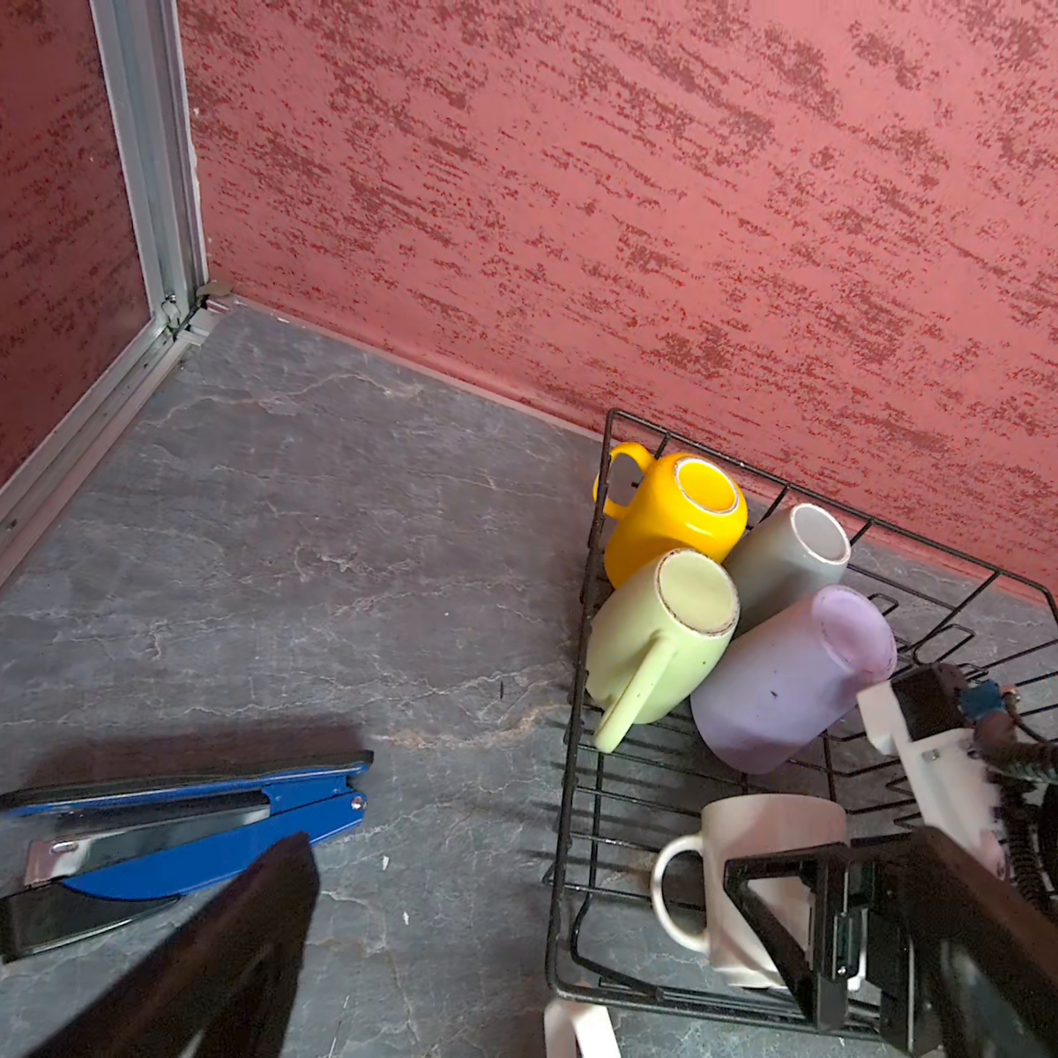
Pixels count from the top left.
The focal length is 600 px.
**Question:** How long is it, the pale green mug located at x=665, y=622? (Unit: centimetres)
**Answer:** 11.7 cm

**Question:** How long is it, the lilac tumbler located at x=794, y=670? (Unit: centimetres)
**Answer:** 14.2 cm

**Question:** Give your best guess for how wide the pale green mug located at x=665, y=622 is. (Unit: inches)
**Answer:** 2.9 in

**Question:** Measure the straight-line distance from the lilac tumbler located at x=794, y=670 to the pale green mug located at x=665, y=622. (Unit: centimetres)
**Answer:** 8.4 cm

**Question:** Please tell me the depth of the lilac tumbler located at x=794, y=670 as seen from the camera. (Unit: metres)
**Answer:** 0.355 m

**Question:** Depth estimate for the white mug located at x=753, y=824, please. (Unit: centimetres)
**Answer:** 32.5 cm

